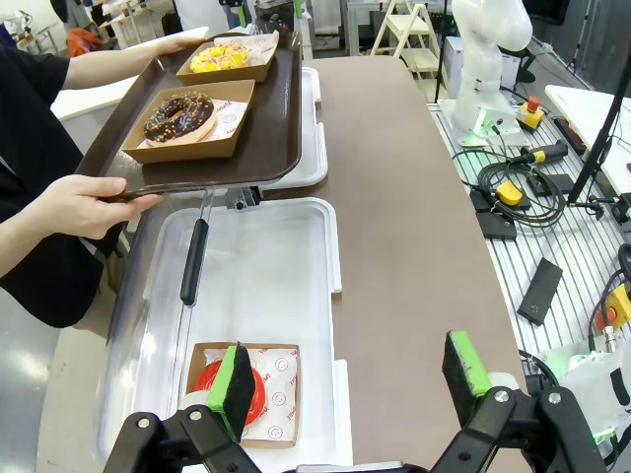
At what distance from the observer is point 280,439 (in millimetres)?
393

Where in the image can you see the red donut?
(258,395)

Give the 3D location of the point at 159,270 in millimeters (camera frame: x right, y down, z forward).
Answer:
(-260, 50, 559)

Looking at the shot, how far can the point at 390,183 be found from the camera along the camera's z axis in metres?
0.638

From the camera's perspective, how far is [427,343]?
457 mm

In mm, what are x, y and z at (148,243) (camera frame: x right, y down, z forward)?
(-291, 5, 582)

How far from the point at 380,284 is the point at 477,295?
0.491ft

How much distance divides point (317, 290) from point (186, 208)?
0.291 metres

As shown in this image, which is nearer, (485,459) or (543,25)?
(485,459)

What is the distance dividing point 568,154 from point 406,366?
873mm

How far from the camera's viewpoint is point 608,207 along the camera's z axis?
732 mm

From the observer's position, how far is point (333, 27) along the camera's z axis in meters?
3.169

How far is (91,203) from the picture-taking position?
1.077 ft

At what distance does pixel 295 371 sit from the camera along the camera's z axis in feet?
1.450

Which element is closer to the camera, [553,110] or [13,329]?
[13,329]

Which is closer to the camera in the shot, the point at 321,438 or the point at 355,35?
the point at 321,438

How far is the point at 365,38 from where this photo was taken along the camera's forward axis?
9.272ft

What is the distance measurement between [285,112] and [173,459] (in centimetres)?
42.1
